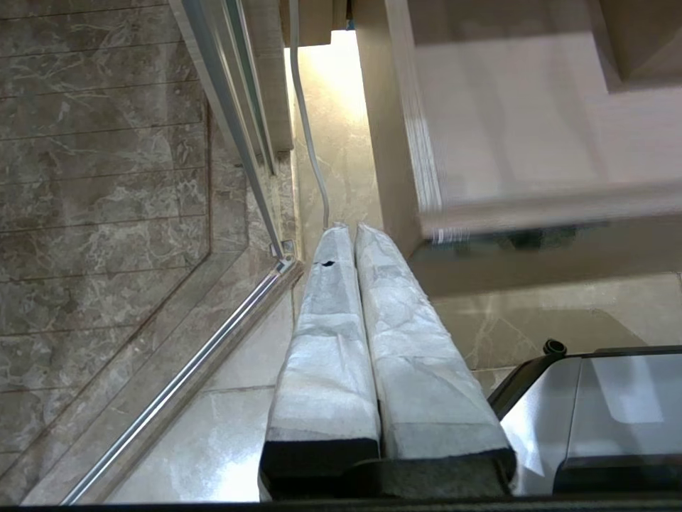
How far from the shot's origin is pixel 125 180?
0.664 m

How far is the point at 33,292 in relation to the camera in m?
0.603

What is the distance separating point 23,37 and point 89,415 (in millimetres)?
615

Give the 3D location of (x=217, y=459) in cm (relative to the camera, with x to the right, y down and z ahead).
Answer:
(-16.3, 26.2, 57.6)

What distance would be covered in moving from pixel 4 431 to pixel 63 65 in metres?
0.553

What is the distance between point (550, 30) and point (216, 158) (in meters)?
0.457

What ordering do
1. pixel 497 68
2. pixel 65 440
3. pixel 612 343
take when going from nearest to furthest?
pixel 497 68
pixel 65 440
pixel 612 343

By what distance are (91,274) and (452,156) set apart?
1.644 ft

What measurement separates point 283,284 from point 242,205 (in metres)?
0.133

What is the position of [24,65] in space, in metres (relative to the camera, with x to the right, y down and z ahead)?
(-0.512, -0.308, 0.705)

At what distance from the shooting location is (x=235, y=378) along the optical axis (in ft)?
1.990

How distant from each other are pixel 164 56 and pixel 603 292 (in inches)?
29.66

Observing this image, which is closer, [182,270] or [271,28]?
[271,28]

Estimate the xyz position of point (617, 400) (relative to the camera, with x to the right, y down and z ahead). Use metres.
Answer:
(0.235, 0.124, 0.410)

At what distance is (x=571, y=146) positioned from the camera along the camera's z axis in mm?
448

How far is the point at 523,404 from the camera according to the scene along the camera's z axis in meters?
0.408

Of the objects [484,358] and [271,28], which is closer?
[271,28]

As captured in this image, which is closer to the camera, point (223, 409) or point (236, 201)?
point (223, 409)

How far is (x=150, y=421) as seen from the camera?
0.558 metres

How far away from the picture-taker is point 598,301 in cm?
67.7

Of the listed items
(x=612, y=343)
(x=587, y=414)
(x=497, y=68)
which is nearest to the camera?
(x=587, y=414)

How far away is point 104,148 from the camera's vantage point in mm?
676

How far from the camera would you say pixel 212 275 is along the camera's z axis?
62.7 centimetres
